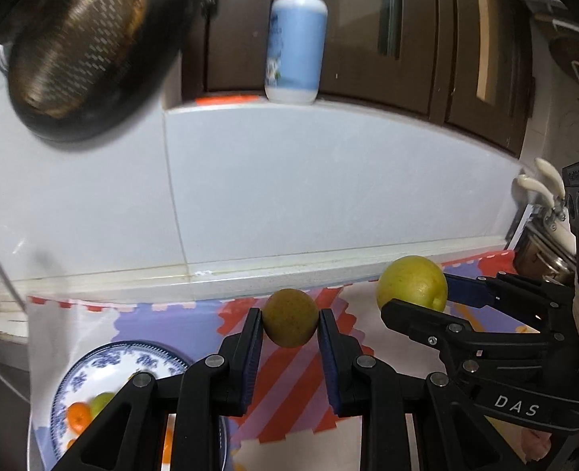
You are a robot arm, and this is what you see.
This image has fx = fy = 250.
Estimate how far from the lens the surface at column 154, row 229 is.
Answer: 0.255 m
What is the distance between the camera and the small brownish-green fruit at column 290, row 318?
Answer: 0.103 m
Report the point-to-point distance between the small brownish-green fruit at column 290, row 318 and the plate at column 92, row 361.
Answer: 0.280 m
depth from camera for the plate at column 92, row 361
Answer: 0.196 m
